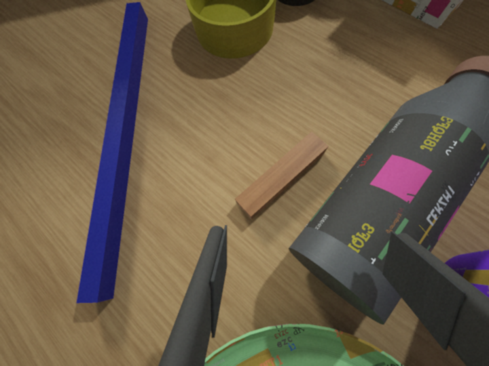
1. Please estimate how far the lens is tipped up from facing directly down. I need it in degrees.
18°
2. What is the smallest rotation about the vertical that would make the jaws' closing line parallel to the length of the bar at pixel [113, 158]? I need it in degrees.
86°
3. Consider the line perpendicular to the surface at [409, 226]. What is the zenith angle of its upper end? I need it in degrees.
12°
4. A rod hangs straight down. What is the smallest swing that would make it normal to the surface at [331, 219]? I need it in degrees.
49°
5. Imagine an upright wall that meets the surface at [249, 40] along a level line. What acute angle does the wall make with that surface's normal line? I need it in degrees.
88°
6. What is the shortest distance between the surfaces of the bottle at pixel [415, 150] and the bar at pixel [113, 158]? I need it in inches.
4.5 inches
